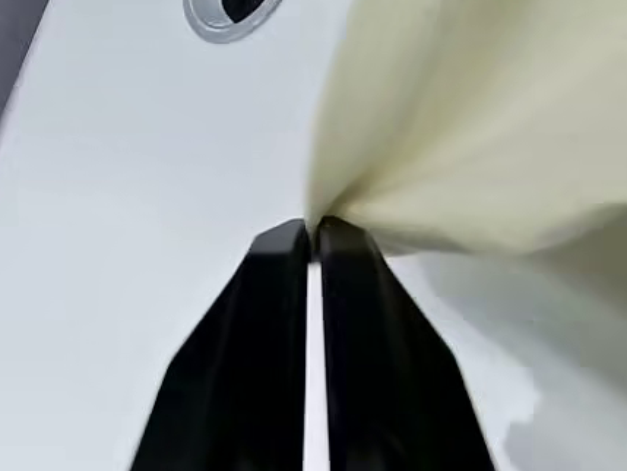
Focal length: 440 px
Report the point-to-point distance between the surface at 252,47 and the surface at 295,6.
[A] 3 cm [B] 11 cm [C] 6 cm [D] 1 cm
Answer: [A]
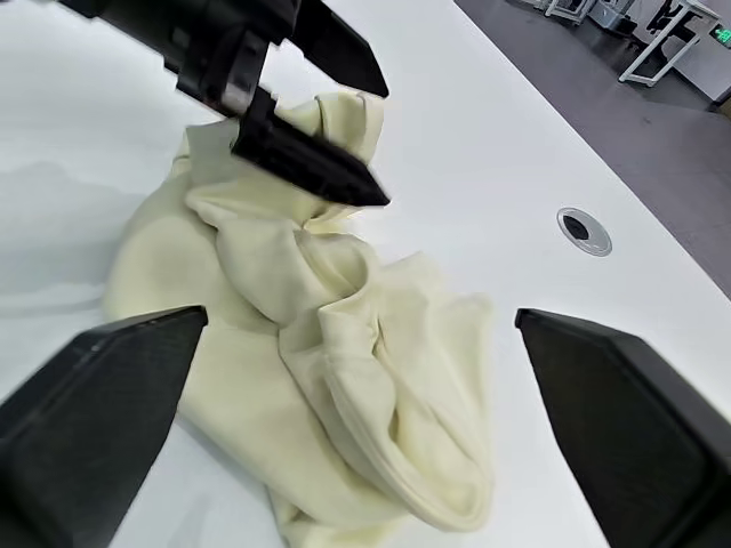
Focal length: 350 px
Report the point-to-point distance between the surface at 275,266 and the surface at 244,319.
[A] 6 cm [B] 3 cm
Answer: [B]
